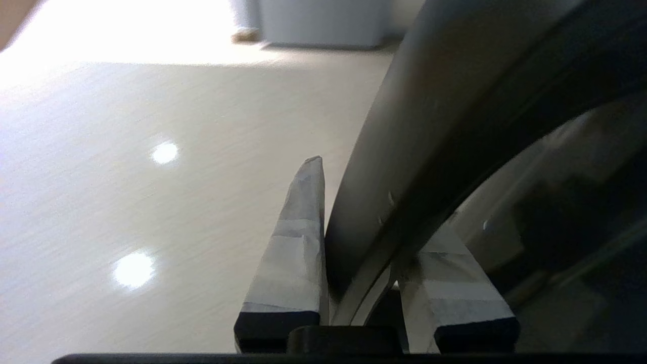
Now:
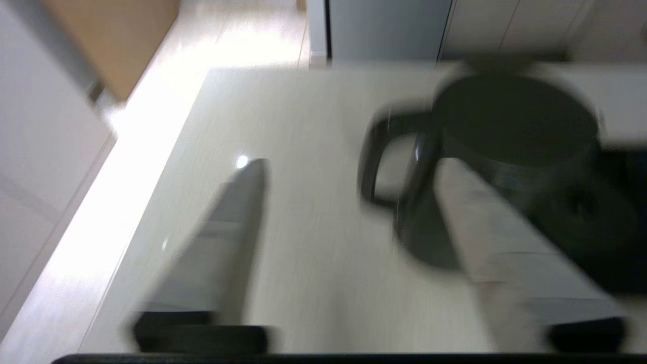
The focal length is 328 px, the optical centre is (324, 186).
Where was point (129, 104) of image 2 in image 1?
out of view
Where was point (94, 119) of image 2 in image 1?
out of view
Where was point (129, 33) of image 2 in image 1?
out of view
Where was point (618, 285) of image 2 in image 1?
out of view
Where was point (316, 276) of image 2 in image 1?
out of view
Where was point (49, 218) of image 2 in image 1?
out of view
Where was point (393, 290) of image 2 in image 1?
out of view
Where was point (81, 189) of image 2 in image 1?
out of view
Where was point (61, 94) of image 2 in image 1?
out of view
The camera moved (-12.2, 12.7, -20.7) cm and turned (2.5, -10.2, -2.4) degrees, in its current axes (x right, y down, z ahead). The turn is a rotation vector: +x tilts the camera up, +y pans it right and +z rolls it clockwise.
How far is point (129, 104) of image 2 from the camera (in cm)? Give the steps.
Same point in image 1: out of view, so can't triangulate
Depth by eye ~ 210.2 cm
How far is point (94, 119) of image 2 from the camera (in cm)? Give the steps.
Same point in image 1: out of view, so can't triangulate
Depth by eye ~ 172.7 cm
